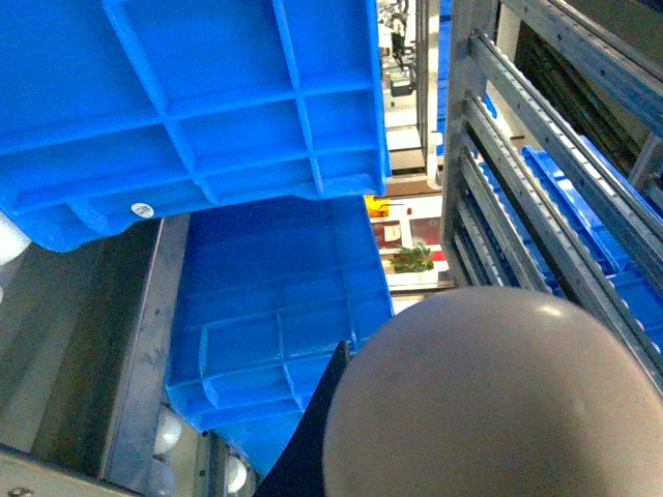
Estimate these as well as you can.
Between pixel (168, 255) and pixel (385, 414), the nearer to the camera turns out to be pixel (385, 414).
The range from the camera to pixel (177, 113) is 13.9 cm.
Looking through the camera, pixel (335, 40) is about 12.8 cm away.
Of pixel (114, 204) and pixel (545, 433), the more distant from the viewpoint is pixel (114, 204).
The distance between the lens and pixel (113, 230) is 18.6 cm.
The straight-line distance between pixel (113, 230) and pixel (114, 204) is 1.5 cm.
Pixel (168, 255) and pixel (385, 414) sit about 23.5 cm from each other.
